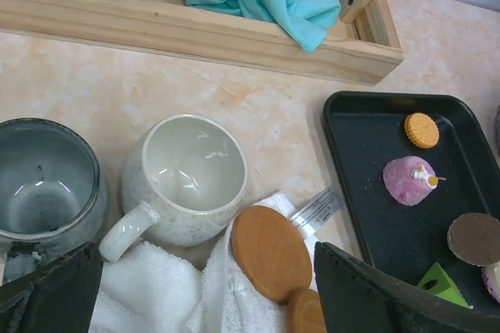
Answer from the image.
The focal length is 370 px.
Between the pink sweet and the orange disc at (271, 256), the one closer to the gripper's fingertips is the orange disc.
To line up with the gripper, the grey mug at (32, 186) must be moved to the right in this image.
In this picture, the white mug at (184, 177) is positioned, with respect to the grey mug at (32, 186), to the right.
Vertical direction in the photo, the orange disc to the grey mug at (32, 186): up.
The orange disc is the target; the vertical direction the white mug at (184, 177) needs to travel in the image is down.
